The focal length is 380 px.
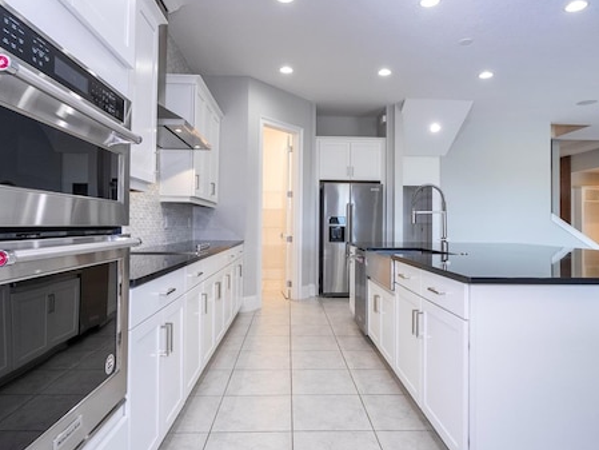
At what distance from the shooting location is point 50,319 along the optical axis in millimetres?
812

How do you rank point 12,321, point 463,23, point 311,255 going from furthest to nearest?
point 311,255 > point 463,23 > point 12,321

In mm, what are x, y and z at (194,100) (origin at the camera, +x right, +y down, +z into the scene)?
(-896, -1053, 3130)

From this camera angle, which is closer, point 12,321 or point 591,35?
point 12,321

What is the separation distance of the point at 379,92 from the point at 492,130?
264 cm

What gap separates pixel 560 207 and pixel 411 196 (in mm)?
6567

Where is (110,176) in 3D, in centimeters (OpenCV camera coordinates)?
(-55, -14, 107)

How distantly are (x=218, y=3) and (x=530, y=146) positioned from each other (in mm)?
5885

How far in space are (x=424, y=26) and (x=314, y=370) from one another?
3.10 m

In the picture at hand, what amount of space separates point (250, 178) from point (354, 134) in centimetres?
267

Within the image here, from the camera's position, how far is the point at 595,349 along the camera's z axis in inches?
60.6

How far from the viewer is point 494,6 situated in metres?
3.03

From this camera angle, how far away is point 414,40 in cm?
366

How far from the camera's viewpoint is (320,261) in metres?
5.59

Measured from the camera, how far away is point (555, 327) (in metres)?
1.53

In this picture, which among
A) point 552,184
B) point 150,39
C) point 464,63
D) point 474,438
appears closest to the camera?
point 474,438

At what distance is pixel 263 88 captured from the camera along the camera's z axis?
4.78 m

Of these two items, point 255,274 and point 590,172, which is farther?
point 590,172

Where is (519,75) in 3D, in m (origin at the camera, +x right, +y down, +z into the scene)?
(2.65, -1.81, 4.53)

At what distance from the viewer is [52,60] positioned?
793 millimetres

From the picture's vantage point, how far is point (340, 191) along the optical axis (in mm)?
5570

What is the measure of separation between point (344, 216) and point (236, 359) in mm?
3077

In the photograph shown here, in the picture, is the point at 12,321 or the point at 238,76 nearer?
the point at 12,321
